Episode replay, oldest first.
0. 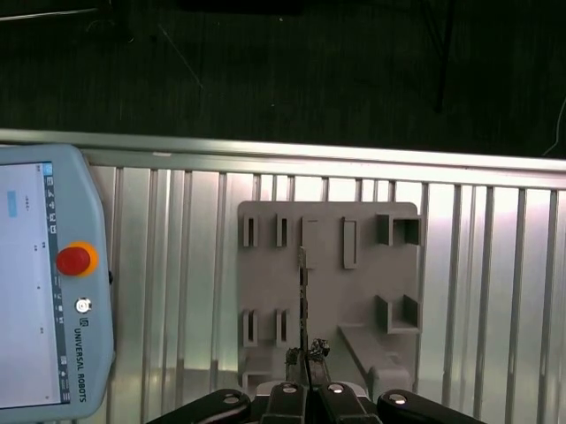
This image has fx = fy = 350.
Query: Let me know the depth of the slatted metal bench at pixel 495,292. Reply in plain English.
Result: The slatted metal bench at pixel 495,292 has a depth from the camera of 41.5 cm.
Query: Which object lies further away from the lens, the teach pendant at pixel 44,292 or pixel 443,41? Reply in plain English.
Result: Of the teach pendant at pixel 44,292 and pixel 443,41, the one farther from the camera is pixel 443,41.
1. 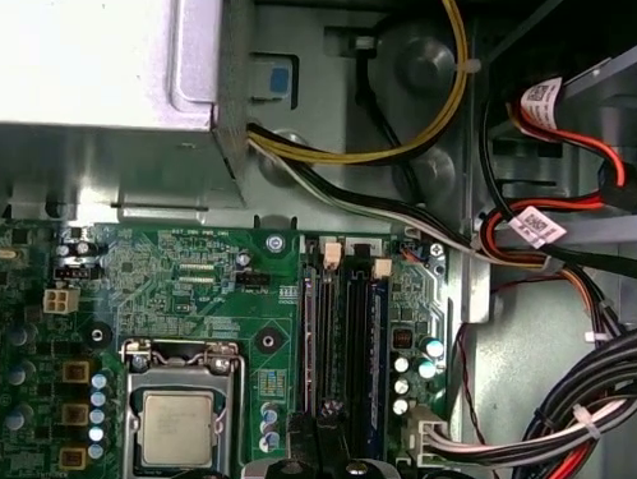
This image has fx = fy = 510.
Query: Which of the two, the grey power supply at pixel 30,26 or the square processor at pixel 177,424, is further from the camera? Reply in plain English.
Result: Between the square processor at pixel 177,424 and the grey power supply at pixel 30,26, the one that lies farther from the camera is the square processor.
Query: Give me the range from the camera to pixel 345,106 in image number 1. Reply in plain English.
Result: From where the picture was taken, pixel 345,106 in image number 1 is about 24.1 cm away.
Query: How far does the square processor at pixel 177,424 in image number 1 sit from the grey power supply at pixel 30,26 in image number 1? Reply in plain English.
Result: The distance of the grey power supply at pixel 30,26 in image number 1 from the square processor at pixel 177,424 in image number 1 is about 17.6 cm.
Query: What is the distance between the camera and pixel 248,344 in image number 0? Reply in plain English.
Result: The camera sees pixel 248,344 in image number 0 at a depth of 37.8 cm.
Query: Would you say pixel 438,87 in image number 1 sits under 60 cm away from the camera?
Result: Yep.
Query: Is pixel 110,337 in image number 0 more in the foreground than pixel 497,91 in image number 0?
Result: Yep.
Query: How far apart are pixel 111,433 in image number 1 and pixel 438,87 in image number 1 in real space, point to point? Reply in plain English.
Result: The estimated distance from pixel 438,87 in image number 1 to pixel 111,433 in image number 1 is 21.7 cm.
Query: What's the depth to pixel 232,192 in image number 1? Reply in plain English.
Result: The depth of pixel 232,192 in image number 1 is 16.5 cm.
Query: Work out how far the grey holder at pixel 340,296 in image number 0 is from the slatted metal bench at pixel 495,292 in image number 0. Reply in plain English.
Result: The Euclidean distance from the grey holder at pixel 340,296 in image number 0 to the slatted metal bench at pixel 495,292 in image number 0 measures 18.8 cm.
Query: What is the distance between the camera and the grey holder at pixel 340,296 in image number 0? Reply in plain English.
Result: The grey holder at pixel 340,296 in image number 0 appears at a camera distance of 40.4 cm.
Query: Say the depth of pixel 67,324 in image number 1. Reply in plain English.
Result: Pixel 67,324 in image number 1 has a depth from the camera of 21.4 cm.
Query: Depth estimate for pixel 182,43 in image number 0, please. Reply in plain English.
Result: In camera coordinates, pixel 182,43 in image number 0 has a depth of 118.8 cm.
